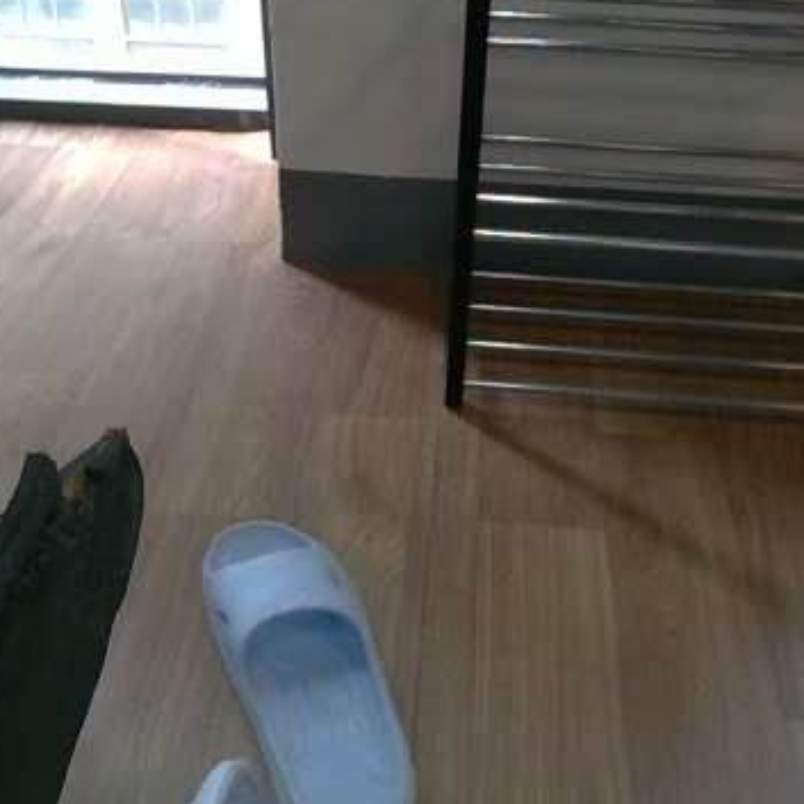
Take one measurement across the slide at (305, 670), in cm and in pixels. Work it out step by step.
True size ≈ 9.4 cm
Edge pixels: (239, 692), (375, 648)
Size in pixels = √((375 - 239)² + (692 - 648)²) = 143 px
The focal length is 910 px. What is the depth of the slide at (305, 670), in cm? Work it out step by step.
Depth = focal length × true size / size in pixels = 910 × 9.4 / 143 = 59.8 cm
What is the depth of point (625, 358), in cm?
88.5
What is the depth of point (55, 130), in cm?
134.0
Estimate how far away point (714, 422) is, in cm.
82.0
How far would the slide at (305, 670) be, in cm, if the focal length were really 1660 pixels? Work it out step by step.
Depth = focal length × true size / size in pixels = 1660 × 9.4 / 143 = 109.1 cm
